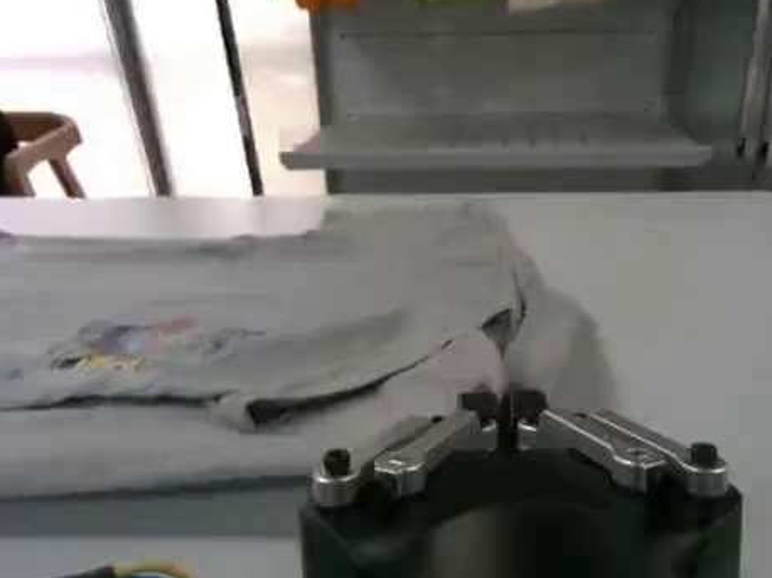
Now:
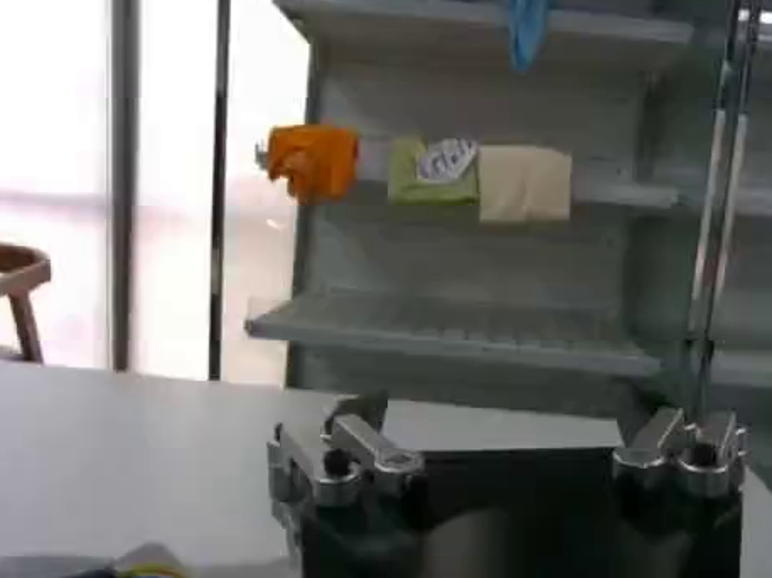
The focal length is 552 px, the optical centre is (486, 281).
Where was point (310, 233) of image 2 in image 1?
[329, 60]
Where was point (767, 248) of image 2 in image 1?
out of view
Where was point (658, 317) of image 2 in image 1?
[708, 105]
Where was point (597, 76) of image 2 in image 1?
out of view
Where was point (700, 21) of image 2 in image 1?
out of view
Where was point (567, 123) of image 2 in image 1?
out of view
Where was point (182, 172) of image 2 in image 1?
[181, 10]
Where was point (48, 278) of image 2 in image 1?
[78, 139]
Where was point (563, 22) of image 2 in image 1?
out of view
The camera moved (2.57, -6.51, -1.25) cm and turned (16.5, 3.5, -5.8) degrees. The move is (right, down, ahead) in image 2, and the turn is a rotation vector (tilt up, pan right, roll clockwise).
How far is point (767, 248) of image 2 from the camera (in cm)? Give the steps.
Same point in image 1: out of view, so can't triangulate
Estimated depth ≈ 151.4 cm
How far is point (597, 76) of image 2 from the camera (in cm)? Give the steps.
Same point in image 1: out of view, so can't triangulate
Estimated depth ≈ 145.7 cm
